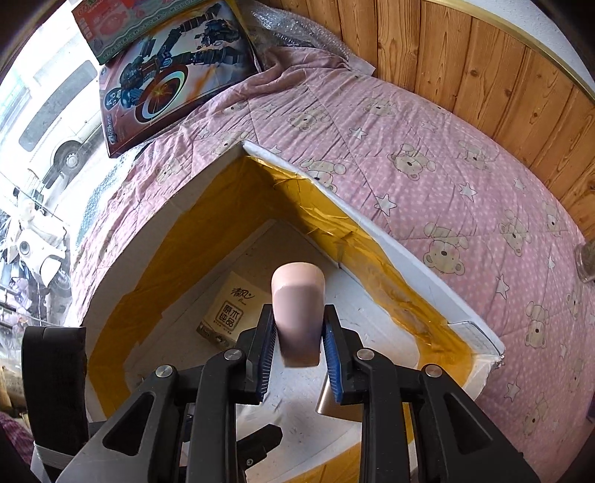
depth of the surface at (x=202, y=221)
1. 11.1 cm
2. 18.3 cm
2
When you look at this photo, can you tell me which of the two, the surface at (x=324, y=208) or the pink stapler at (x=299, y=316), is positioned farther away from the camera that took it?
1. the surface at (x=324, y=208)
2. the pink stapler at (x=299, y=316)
1
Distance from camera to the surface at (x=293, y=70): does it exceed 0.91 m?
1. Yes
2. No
2
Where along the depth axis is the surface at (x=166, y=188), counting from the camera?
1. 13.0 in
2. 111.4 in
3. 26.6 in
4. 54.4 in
1
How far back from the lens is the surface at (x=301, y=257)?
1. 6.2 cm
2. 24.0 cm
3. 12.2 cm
2
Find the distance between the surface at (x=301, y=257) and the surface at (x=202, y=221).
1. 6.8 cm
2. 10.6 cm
2
